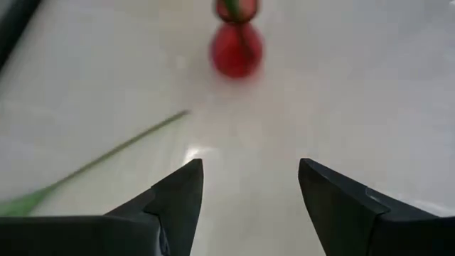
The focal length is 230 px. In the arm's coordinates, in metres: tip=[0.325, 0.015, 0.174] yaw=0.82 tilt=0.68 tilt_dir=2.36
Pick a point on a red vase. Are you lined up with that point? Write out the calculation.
Red vase: pixel (236, 49)
Spot straight below the gripper: (235, 194)
Error right in the picture ≈ -0.001 m
Error up in the picture ≈ 0.147 m
Picture right, in the arm's axes = (cos(yaw), sin(yaw)) = (cos(0.82), sin(0.82)) = (0.682, 0.731)
Picture up, in the arm's axes = (-sin(yaw), cos(yaw)) = (-0.731, 0.682)
Move = error right * picture right + error up * picture up = -0.001 * (0.682, 0.731) + 0.147 * (-0.731, 0.682) = (-0.108, 0.100) m
Goal = tip + move = (0.325, 0.015) + (-0.108, 0.100) = (0.217, 0.115) m
Length of the move = sqrt((-0.108)^2 + 0.100^2) = 0.147 m
Lined up (within 0.02 m)? 0.147 >= 0.02, so no
